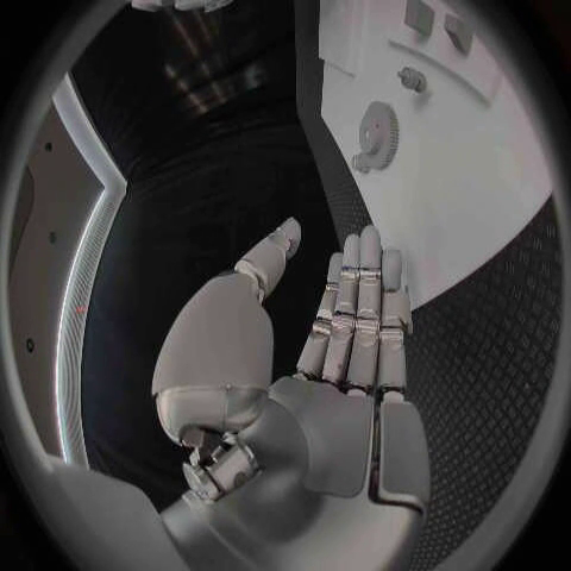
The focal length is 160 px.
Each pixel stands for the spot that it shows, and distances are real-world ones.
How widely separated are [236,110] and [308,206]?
91.7 cm

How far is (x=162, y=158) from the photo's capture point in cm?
102.7

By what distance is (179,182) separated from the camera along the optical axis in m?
0.949

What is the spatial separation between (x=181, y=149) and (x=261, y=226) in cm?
110.1

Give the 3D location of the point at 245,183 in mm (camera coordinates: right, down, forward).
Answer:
(-250, -480, 863)

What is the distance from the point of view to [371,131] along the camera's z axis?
12.2 cm

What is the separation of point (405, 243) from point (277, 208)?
71.7cm

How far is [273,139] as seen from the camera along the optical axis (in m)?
1.018

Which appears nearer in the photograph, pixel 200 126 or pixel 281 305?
pixel 281 305

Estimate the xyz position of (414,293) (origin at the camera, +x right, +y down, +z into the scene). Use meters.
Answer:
(0.126, 0.005, 0.135)

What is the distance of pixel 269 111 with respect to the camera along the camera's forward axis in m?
0.997

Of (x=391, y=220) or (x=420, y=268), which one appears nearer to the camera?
(x=420, y=268)

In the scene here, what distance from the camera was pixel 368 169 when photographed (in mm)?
168

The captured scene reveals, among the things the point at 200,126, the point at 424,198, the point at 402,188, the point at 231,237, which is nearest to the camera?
the point at 424,198

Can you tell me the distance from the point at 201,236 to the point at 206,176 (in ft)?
1.423

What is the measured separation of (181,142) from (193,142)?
0.391 feet

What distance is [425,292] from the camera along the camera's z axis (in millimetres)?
119

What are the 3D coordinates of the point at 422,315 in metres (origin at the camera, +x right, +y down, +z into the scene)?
(0.132, 0.023, 0.127)

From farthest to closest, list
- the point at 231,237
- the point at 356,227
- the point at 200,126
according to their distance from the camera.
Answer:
1. the point at 200,126
2. the point at 231,237
3. the point at 356,227

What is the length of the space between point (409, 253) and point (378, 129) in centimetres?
10.4

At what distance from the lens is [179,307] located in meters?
0.637

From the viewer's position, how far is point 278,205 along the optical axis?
787 millimetres

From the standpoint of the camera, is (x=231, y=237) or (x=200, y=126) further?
(x=200, y=126)
